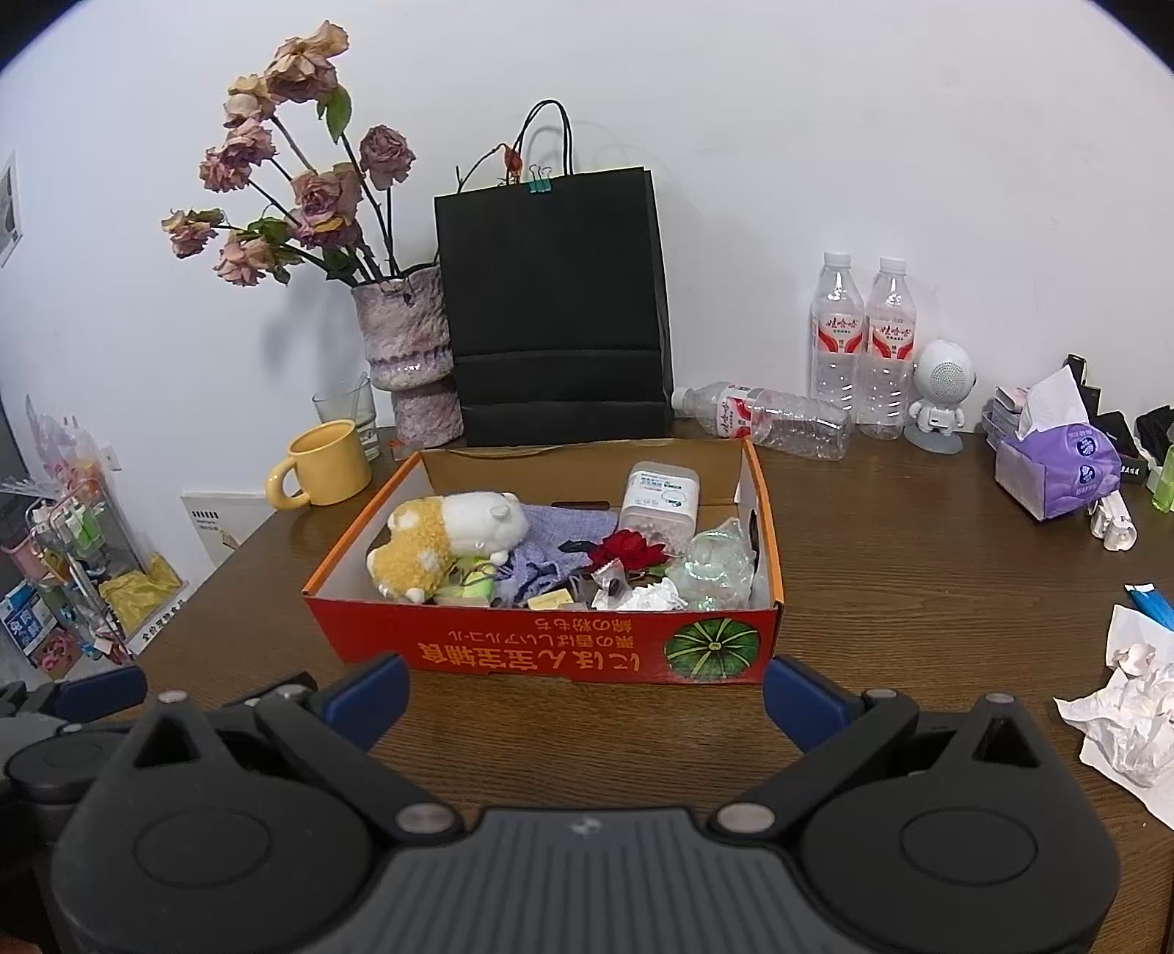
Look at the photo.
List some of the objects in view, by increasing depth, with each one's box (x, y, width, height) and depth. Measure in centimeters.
red cardboard box: [303, 440, 480, 245]; 32.6 cm
crumpled white paper: [592, 578, 96, 33]; 36.5 cm
red fabric flower: [588, 529, 80, 44]; 41.7 cm
plush toy: [367, 492, 161, 111]; 42.7 cm
clear plastic container: [618, 460, 82, 96]; 45.6 cm
white robot-shaped device: [905, 339, 71, 115]; 52.6 cm
clear plastic bottle: [809, 252, 55, 163]; 54.7 cm
clear plastic bottle: [854, 258, 62, 182]; 56.0 cm
black paper bag: [435, 134, 237, 312]; 56.6 cm
clear plastic bottle: [672, 382, 178, 78]; 57.0 cm
yellow mug: [266, 420, 106, 89]; 60.5 cm
flower vase: [352, 265, 111, 182]; 61.7 cm
drinking glass: [313, 372, 66, 88]; 67.6 cm

